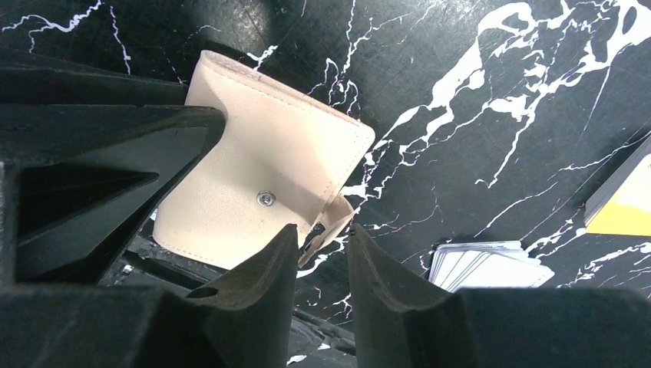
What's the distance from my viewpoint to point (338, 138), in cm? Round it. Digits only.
15
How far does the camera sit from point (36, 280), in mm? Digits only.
92
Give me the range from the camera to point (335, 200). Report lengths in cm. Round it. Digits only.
17
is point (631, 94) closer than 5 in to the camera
No
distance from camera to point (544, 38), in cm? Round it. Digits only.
13
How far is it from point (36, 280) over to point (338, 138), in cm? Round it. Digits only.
11
